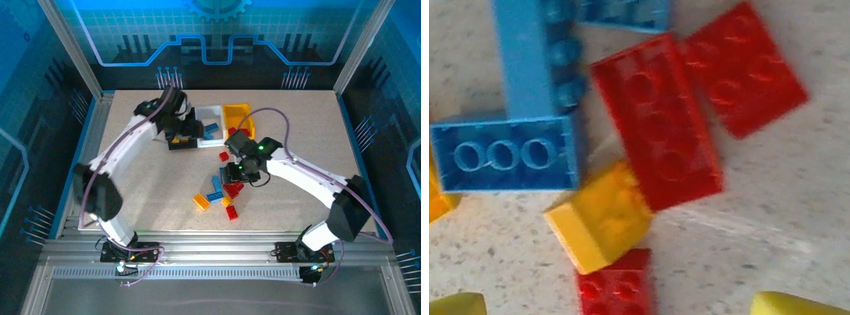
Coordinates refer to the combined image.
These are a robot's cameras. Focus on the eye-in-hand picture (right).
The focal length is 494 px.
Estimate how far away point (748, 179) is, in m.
0.207
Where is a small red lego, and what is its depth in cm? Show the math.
Location: (613, 305)
Edge pixels: (580, 312), (654, 306)
Size in pixels = sqrt((654 - 580)**2 + (312 - 306)**2) = 74 px
Real size ~ 3.3 cm
Depth = focal length * real size / size in pixels = 494 * 3.3 / 74 = 22.0 cm
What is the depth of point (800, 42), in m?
0.188
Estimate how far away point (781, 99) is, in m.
0.183
